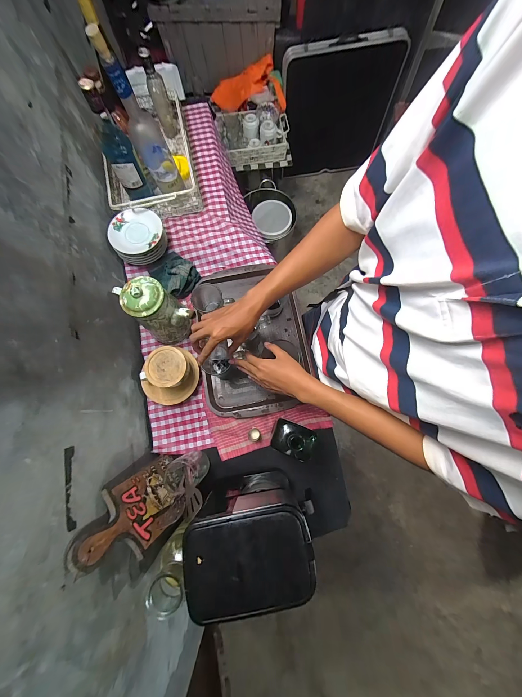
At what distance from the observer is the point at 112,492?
0.47 metres

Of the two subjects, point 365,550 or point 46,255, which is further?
point 365,550

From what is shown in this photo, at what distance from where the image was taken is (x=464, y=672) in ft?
3.76

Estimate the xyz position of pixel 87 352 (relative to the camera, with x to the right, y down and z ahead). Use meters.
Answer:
(-0.369, 0.009, 0.516)

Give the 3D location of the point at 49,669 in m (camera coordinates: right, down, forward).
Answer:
(-0.268, 0.407, 0.307)

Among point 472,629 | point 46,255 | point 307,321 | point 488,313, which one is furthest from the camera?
point 472,629

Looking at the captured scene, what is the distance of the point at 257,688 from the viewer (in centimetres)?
114.5

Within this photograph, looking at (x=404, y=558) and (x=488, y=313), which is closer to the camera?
(x=488, y=313)

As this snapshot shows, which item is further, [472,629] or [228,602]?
[472,629]

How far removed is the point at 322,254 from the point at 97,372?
522 millimetres

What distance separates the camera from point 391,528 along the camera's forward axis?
120.0 cm

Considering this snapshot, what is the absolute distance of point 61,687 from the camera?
32.0 cm

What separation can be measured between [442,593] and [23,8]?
8.108 ft

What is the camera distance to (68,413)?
0.42 meters

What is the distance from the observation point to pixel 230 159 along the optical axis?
1.21 metres

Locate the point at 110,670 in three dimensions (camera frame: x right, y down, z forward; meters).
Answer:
(-0.248, 0.532, 0.401)

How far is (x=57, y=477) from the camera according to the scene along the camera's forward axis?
381 millimetres

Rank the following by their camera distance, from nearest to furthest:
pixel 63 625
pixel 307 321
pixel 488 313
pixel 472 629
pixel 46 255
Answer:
1. pixel 488 313
2. pixel 63 625
3. pixel 46 255
4. pixel 307 321
5. pixel 472 629

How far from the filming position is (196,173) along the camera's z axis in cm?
80.7

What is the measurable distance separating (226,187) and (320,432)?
828 millimetres

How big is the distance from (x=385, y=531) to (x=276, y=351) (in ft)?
4.21

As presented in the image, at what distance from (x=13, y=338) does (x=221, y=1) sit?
65.59 inches

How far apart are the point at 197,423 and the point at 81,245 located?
1.699 ft
